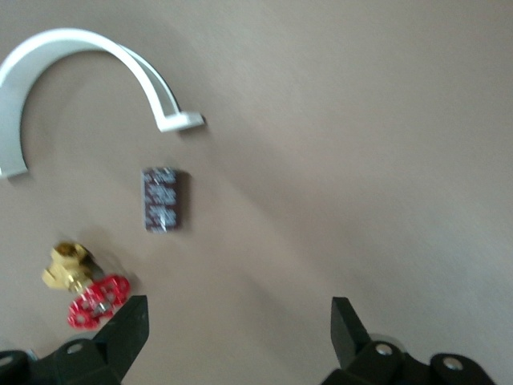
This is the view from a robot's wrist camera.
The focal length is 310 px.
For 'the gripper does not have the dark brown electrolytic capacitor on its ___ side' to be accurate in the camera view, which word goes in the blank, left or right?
right
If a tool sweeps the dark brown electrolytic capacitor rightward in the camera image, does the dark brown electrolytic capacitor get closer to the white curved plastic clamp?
no
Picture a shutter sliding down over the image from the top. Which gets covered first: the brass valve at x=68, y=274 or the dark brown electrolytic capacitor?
the dark brown electrolytic capacitor
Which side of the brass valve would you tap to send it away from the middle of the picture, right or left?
right
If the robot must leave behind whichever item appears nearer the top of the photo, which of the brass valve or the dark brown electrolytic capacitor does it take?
the brass valve
